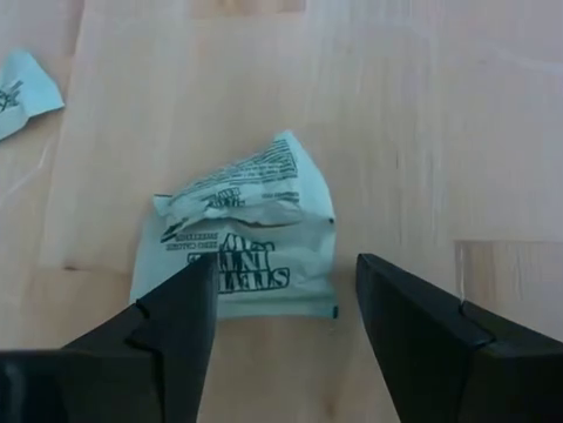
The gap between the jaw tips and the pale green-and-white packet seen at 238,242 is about 1.9 cm.
